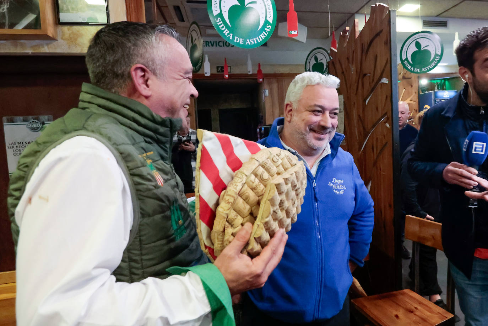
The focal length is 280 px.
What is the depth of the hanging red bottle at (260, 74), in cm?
504.9
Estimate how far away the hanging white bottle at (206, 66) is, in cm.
346.5
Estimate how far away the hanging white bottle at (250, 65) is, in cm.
428.9
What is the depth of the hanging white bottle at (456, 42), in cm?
453.3
